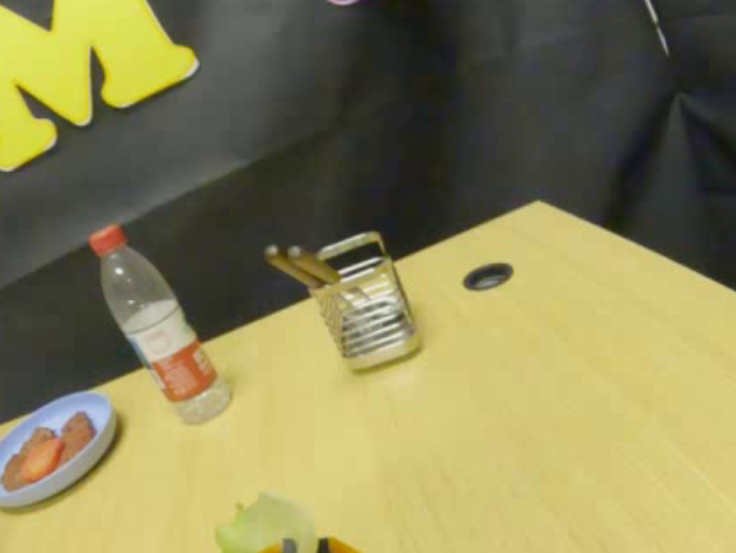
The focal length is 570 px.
1. How far off is the wooden table at pixel (685, 481) from the point at (281, 373)? Reply in plain English.
Just about 42.5 centimetres.
2. How far off is the point at (343, 460) from the point at (491, 23)? Reply in plain English.
Just about 76.0 centimetres.
3. How far off is the point at (569, 92) from the point at (690, 513)? Reply in plain English.
Just about 78.4 centimetres.
4. How far off is the point at (209, 71) from the point at (129, 258)? Reply in plain English.
Just about 42.0 centimetres.
5. What depth would a depth sensor at the camera report for the wooden table at pixel (685, 481)? Reply in plain English.
The depth is 27.3 centimetres.
6. What's the z-distance of the point at (690, 513) from the camera? Reply in plain English.
Somewhere near 24.9 centimetres.
